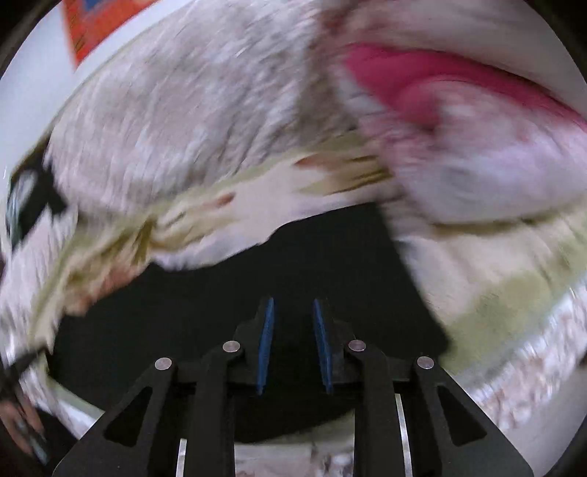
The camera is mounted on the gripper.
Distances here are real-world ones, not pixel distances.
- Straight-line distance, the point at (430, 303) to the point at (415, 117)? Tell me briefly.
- Just about 22.7cm.
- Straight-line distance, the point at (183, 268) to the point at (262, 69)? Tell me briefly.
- Just about 42.3cm.
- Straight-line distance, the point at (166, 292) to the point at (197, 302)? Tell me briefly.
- Just about 6.6cm.
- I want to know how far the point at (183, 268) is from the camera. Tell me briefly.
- Estimated at 29.7cm.
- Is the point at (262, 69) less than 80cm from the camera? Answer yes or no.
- yes
